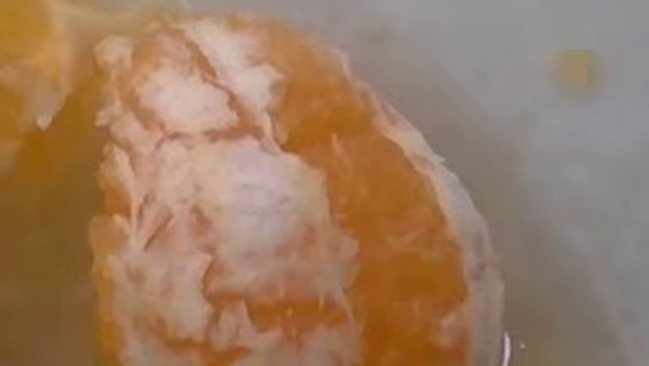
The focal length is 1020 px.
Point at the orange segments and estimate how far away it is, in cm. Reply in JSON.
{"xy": [297, 328], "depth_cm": 8.8}
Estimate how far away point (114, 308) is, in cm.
8.9
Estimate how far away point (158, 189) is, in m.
0.09
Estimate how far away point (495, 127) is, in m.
0.13
